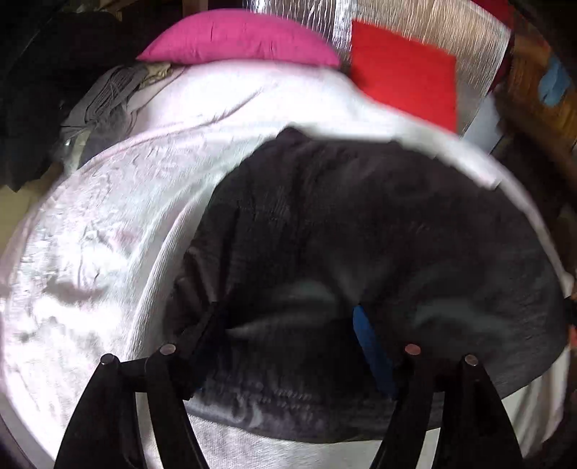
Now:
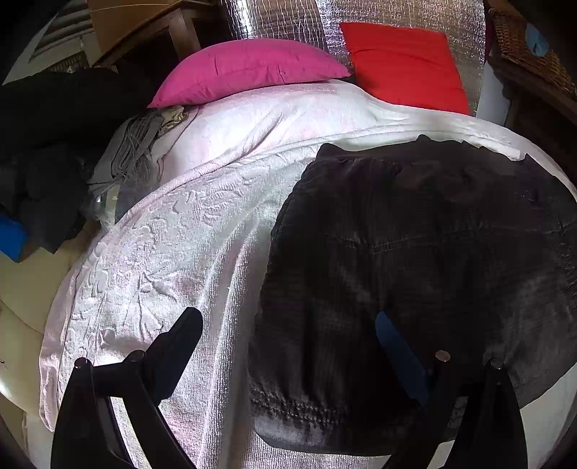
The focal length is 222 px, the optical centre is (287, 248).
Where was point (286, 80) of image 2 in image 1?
[277, 58]
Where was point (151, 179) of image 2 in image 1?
[121, 130]
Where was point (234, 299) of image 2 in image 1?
[163, 256]
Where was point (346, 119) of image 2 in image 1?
[323, 107]
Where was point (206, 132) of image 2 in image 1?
[185, 92]
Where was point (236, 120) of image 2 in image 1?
[215, 86]
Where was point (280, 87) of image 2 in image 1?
[268, 63]
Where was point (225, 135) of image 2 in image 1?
[201, 98]
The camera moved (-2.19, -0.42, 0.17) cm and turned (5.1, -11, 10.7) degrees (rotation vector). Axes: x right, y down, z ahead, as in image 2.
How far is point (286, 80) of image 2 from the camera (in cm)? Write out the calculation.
Match in image 1: (277, 58)
Lens distortion: too large to triangulate
Depth by eye ≈ 32.7 cm
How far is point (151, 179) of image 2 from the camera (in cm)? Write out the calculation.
Match in image 1: (121, 130)
Lens distortion: too large to triangulate
Depth by eye ≈ 38.7 cm
